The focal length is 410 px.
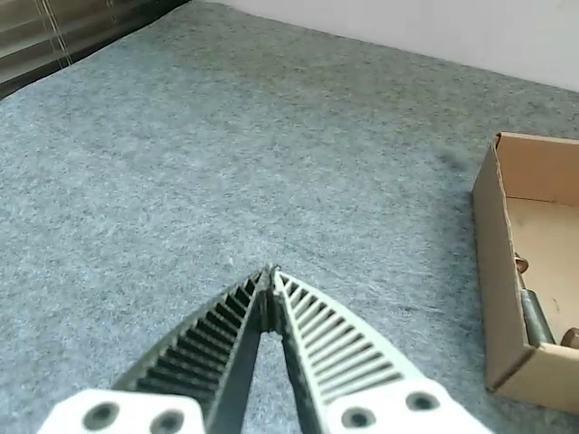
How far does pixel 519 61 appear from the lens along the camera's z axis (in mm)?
402

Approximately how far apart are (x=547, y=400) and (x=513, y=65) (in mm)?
336

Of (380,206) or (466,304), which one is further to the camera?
(380,206)

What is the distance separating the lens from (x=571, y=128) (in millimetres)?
355

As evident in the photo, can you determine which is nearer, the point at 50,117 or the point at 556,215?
the point at 556,215

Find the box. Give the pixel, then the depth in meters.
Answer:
(499,298), 0.211 meters

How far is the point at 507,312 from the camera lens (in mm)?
199

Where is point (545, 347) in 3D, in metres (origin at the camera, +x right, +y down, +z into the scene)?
(0.103, 0.053, 0.164)

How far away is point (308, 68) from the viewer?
17.08 inches

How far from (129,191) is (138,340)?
0.12 meters

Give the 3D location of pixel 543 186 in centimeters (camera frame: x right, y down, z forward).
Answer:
(17.2, -2.0, 27.8)

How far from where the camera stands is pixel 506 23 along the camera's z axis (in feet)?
1.27

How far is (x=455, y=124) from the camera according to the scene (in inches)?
14.26

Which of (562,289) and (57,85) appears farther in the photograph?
(57,85)

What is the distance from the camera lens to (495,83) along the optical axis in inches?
16.02

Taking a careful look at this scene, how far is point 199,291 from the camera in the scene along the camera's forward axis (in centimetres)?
24.8

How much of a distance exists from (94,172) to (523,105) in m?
0.38

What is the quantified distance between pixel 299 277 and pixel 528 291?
0.419 feet
